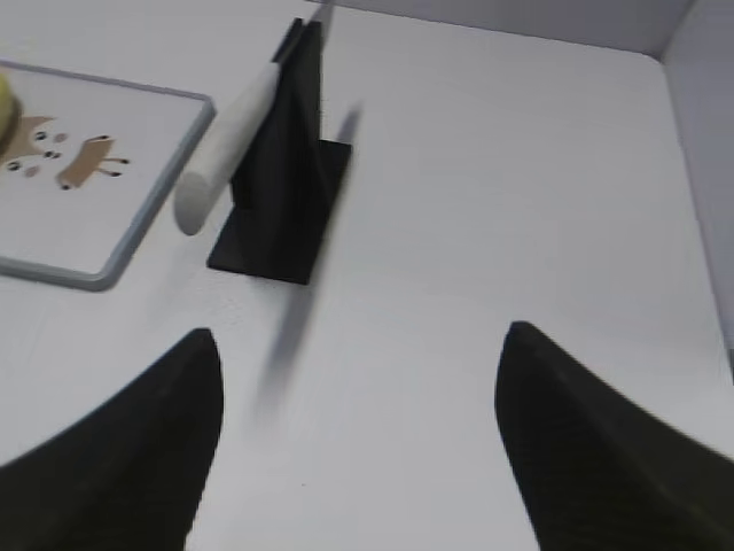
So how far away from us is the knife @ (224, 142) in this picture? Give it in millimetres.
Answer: ~296 millimetres.
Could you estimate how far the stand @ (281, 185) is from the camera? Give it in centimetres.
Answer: ~40.0 centimetres.
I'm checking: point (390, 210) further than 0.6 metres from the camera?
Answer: No.
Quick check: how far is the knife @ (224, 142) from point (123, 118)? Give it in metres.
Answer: ~0.265 metres.
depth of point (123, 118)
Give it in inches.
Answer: ~20.0 inches.
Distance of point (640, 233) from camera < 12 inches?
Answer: No.
